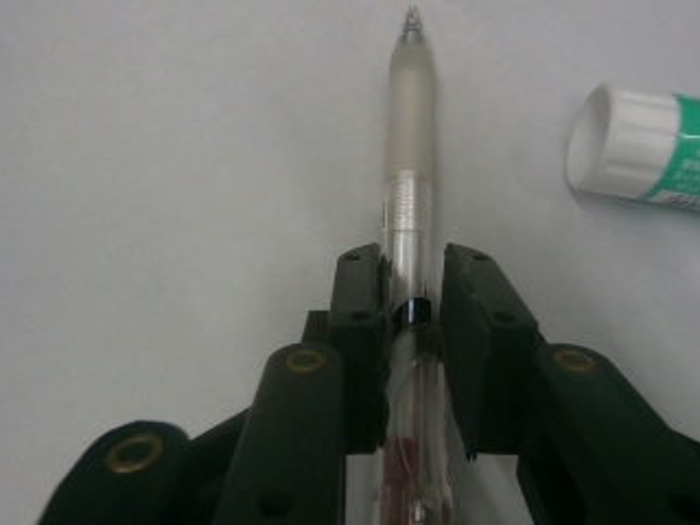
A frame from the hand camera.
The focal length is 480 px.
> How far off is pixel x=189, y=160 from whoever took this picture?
Approximately 12.4 cm.
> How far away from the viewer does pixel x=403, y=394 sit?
Approximately 8.4 cm.
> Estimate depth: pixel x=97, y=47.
Approximately 13.5 cm.
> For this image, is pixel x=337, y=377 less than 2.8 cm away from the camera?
No.
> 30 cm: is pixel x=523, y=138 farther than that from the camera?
No.
